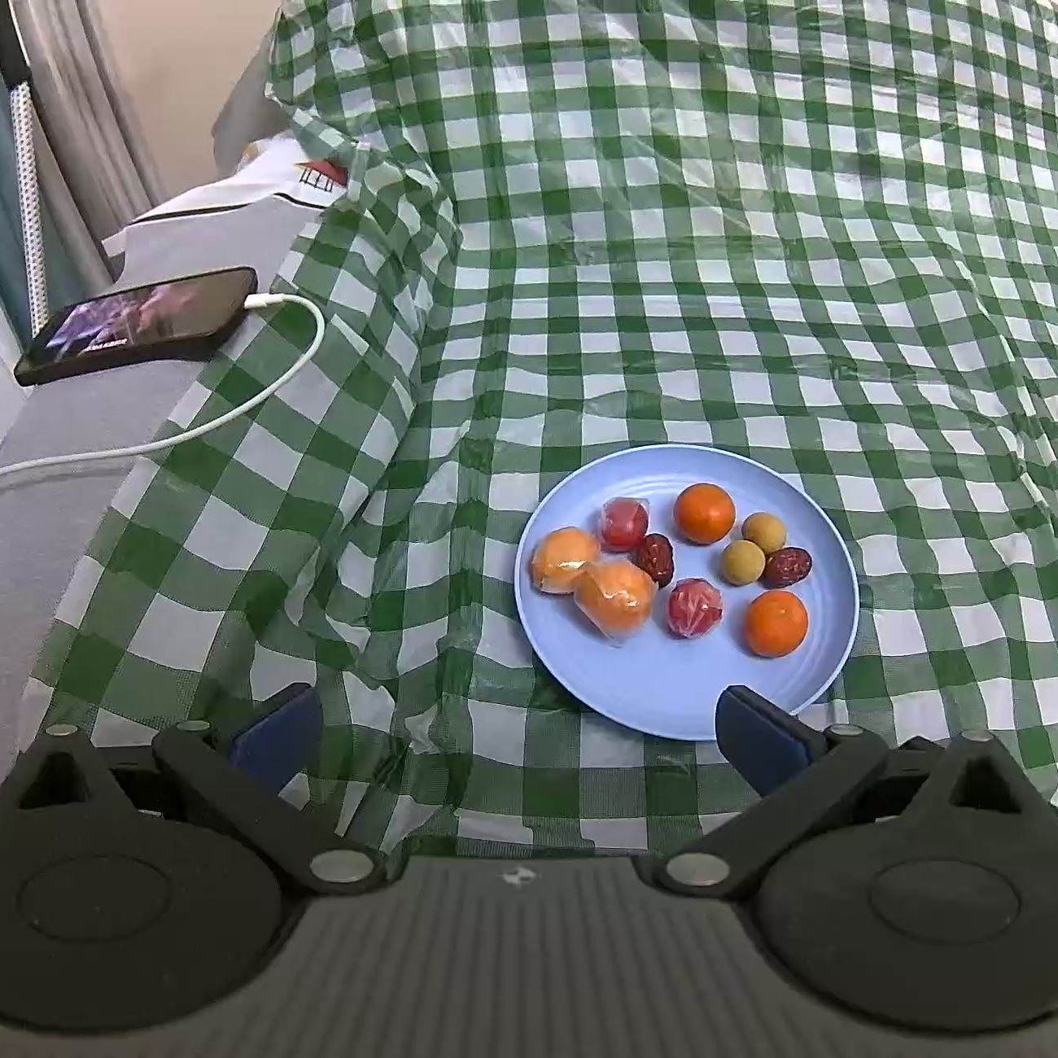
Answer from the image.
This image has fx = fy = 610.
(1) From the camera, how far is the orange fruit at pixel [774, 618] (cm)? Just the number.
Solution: 30.3
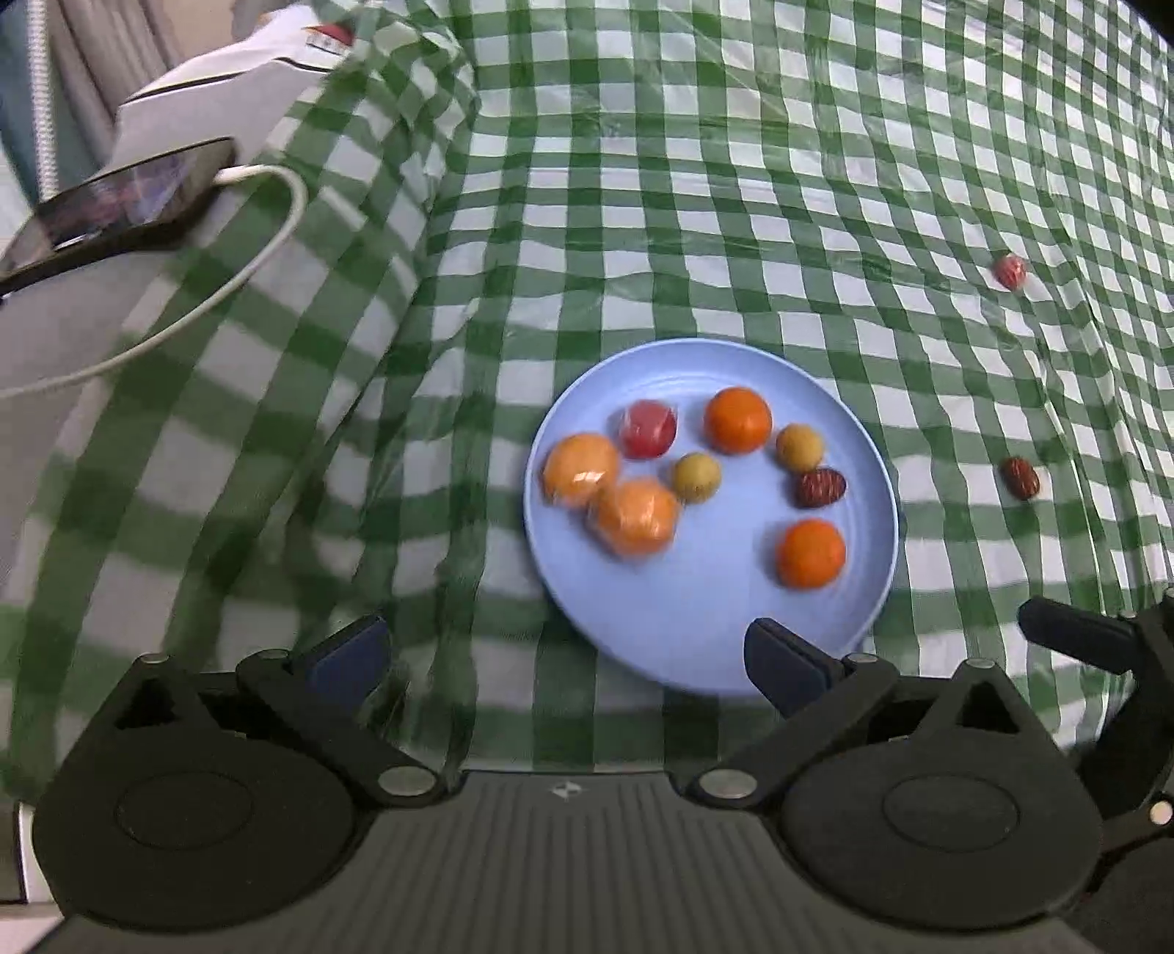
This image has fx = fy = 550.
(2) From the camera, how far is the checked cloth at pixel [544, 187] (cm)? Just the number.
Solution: 41.2
